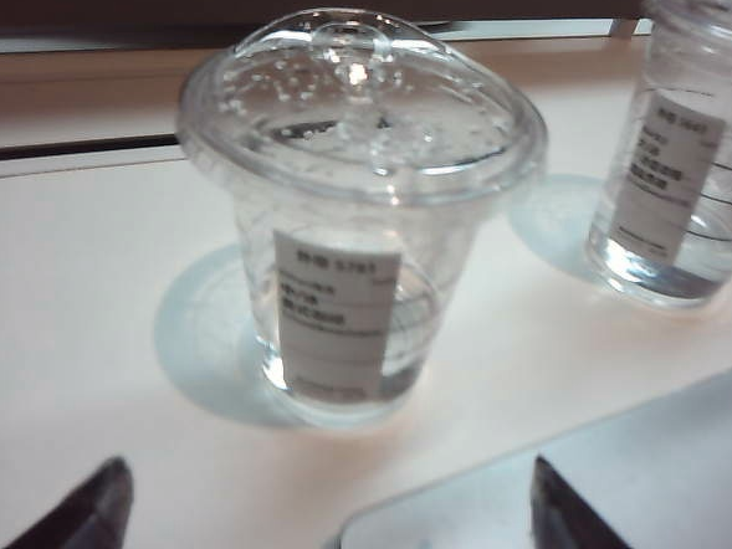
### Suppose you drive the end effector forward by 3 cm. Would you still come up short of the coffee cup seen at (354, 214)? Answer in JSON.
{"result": true}

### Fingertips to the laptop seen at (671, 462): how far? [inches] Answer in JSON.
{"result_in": 5.3}

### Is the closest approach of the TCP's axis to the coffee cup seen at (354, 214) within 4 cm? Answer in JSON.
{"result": true}

